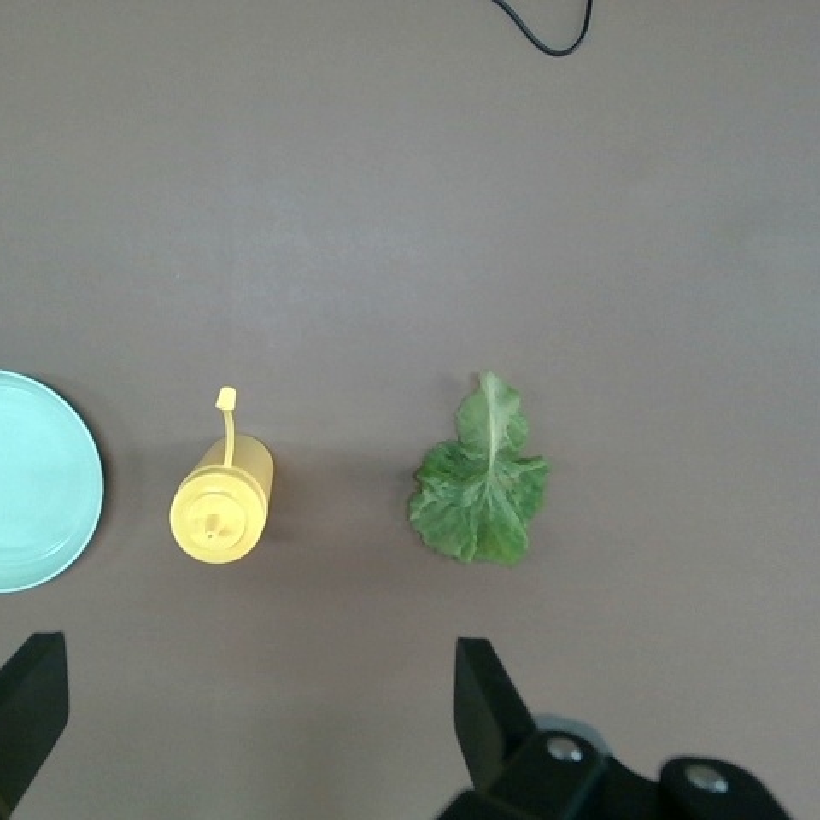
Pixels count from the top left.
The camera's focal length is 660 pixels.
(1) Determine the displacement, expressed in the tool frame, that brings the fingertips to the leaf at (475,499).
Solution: right 15.8 cm; down 6.4 cm; forward 40.9 cm
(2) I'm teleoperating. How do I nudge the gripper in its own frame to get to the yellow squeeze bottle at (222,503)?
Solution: left 4.4 cm; down 2.8 cm; forward 26.1 cm
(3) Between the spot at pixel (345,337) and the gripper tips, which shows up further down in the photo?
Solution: the gripper tips
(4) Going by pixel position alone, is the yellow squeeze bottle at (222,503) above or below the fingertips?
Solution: above
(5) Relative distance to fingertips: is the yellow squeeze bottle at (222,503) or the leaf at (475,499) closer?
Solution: yellow squeeze bottle
